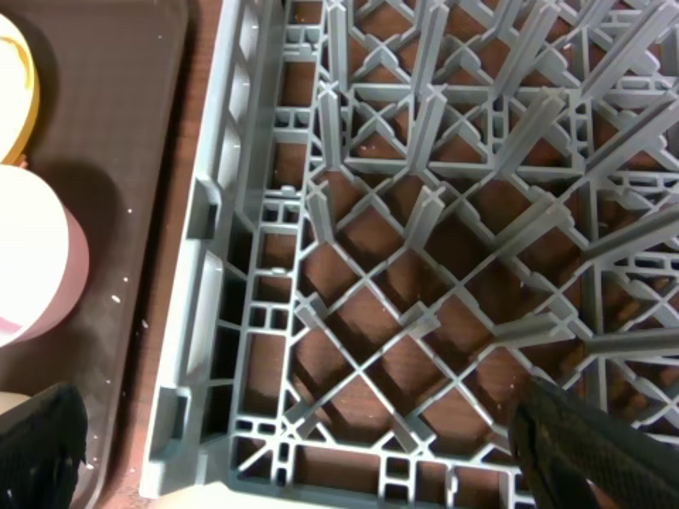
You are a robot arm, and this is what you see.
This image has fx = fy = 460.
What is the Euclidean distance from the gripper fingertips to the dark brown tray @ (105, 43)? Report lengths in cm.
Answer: Roughly 37cm.
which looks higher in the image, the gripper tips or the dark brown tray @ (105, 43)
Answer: The dark brown tray @ (105, 43).
